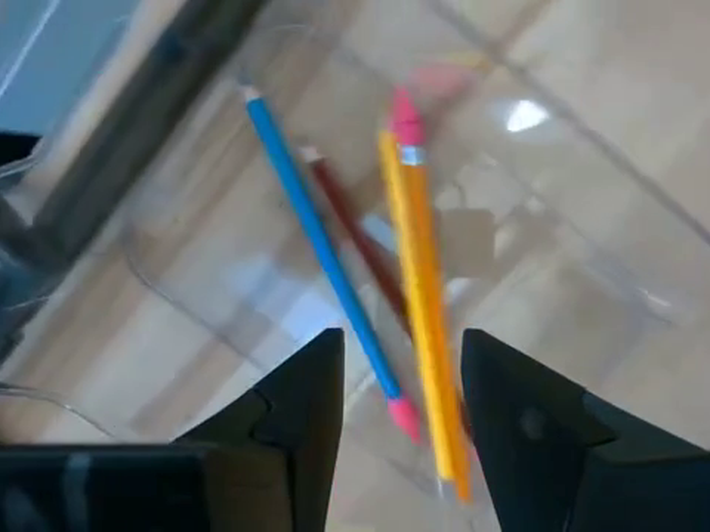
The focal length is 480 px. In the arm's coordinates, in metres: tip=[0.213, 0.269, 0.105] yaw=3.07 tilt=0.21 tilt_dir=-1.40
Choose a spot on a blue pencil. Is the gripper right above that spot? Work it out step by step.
Blue pencil: at (401, 408)
Spot straight below the gripper: (402, 276)
Error right in the picture ≈ 0.001 m
Error up in the picture ≈ -0.067 m
Picture right, in the arm's axes = (cos(yaw), sin(yaw)) = (cos(3.07), sin(3.07)) = (-0.997, 0.072)
Picture up, in the arm's axes = (-sin(yaw), cos(yaw)) = (-0.072, -0.997)
Move = error right × picture right + error up × picture up = 0.001 × (-0.997, 0.072) + (-0.067) × (-0.072, -0.997) = (0.004, 0.067) m
New position = tip + move = (0.213, 0.269) + (0.004, 0.067) = (0.217, 0.336) m
Distance to move = √(0.004² + 0.067²) = 0.067 m
Lined up (within 0.02 m)? 0.067 ≥ 0.02, so no
